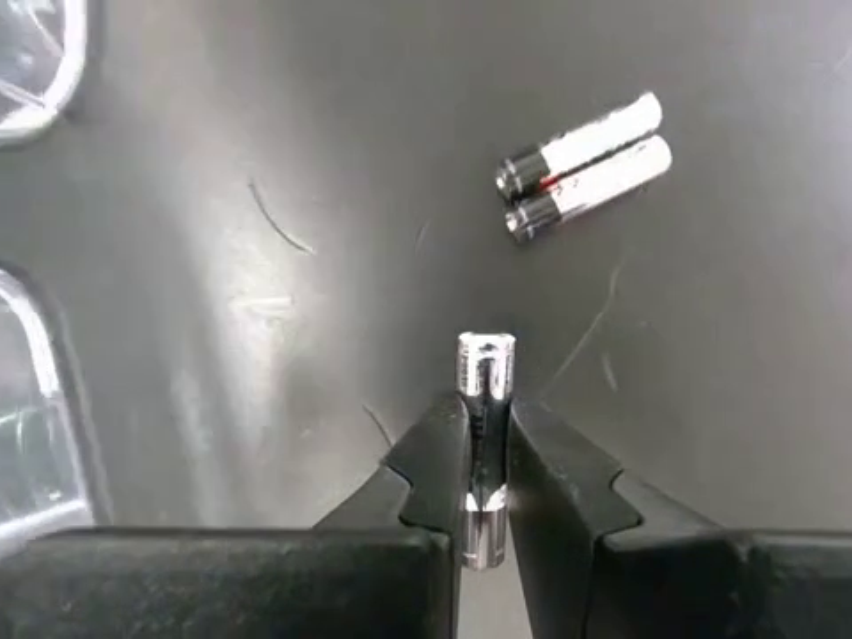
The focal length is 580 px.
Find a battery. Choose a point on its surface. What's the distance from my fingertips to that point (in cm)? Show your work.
Where the fingertips would meet: at (484, 427), depth ≈ 11.0 cm
Battery: at (535, 169), depth ≈ 15.0 cm
Forward = object depth - fingertip depth = 15.0 - 11.0 = 4.0 cm
Right of the fingertips ≈ 1.7 cm
Down from the fingertips ≈ -6.0 cm
Straight-line distance = √(forward² + right² + down²) = √(4.0² + 1.7² + (-6.0)²) = 7.4 cm
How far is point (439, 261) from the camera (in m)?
0.159
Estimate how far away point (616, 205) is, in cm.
15.9
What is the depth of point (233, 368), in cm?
15.9
